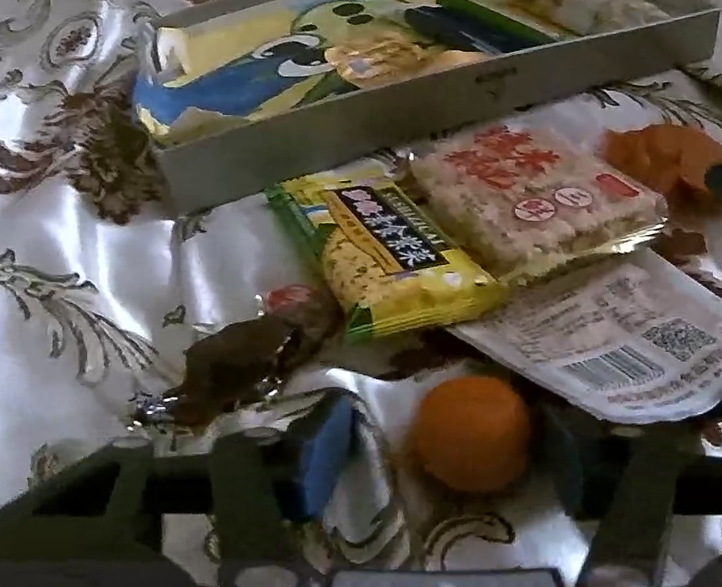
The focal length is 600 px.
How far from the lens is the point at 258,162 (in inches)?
10.51

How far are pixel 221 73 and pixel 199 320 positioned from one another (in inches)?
9.91

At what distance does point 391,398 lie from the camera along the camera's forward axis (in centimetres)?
17.6

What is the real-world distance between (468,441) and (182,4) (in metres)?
0.498

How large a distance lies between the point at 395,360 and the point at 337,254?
0.044 meters

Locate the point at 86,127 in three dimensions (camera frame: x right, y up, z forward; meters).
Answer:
(-0.160, 0.091, 0.309)

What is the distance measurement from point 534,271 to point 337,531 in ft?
0.365

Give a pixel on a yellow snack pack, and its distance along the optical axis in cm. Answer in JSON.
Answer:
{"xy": [403, 258], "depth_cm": 20.6}

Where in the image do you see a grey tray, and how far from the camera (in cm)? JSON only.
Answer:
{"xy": [427, 105], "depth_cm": 28.1}

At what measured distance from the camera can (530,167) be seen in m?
0.242

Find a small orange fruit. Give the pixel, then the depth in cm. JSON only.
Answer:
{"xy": [473, 442], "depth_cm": 14.4}

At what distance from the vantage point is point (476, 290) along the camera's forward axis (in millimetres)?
196

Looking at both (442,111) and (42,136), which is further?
(42,136)

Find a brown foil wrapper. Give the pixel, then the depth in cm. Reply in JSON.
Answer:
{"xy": [243, 363], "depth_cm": 18.6}

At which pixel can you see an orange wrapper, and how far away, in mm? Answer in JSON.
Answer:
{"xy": [663, 162], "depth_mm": 250}

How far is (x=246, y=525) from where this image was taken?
7.9 cm

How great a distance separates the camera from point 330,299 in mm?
205

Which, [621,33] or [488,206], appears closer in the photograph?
[488,206]

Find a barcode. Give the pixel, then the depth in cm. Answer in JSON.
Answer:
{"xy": [614, 368], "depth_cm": 17.8}

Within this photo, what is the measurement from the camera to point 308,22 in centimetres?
44.2

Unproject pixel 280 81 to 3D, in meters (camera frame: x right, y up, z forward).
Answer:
(-0.054, 0.135, 0.369)

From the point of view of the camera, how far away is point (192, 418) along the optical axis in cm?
17.2

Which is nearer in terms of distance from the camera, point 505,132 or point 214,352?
point 214,352
